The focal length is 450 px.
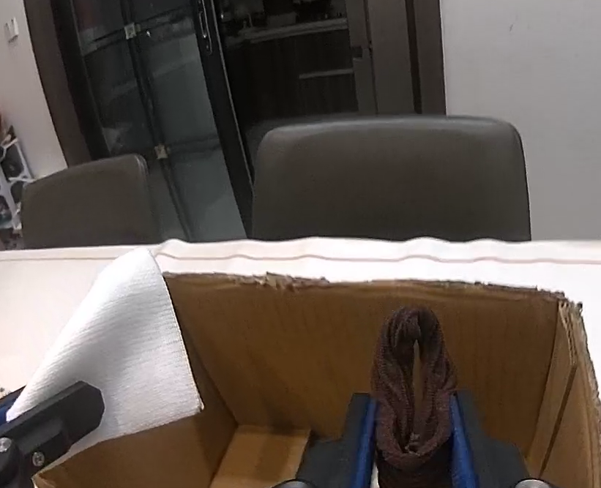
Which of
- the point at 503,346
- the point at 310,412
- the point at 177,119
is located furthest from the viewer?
the point at 177,119

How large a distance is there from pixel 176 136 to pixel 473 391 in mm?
1688

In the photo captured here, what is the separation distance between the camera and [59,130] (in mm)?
1732

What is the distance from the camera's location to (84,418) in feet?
0.447

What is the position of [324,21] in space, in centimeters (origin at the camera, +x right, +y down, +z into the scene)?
(9.5, -160.3, 298.8)

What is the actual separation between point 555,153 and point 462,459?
4.328ft

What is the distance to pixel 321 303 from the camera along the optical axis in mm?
231

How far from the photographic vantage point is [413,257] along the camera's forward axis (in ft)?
1.586

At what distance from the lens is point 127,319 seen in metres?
0.163

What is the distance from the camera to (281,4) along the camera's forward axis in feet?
11.061

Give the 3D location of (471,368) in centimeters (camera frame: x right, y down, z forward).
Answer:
(8.9, 6.6, 22.0)

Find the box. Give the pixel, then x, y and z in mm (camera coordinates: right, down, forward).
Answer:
[331,340], at (16, 53, 243)

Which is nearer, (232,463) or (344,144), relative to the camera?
(232,463)

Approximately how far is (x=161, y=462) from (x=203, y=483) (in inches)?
2.08

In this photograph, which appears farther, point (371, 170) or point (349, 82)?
point (349, 82)

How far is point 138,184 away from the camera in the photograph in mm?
694

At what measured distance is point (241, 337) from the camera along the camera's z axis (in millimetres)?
270

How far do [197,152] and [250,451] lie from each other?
1.563 meters
